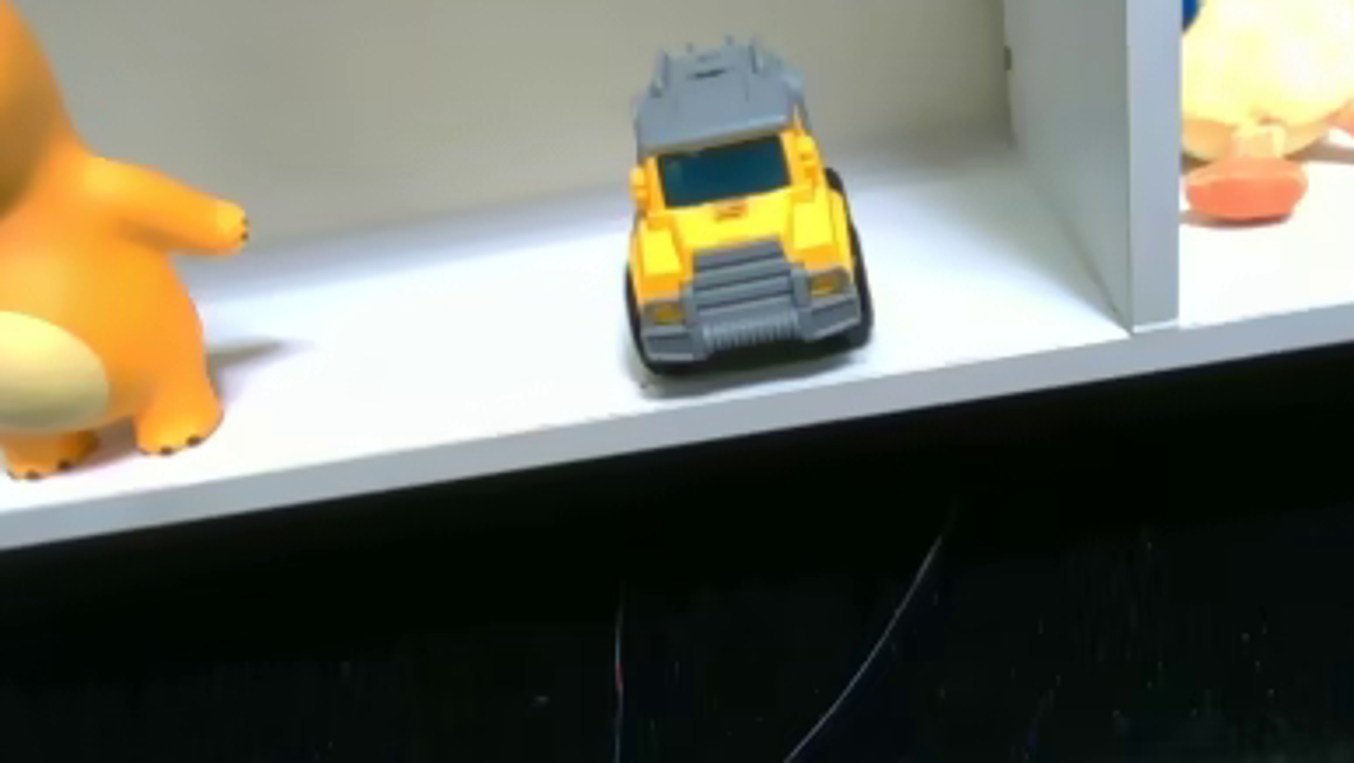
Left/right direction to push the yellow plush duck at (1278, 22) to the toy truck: left.
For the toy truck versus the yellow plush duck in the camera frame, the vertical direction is down.
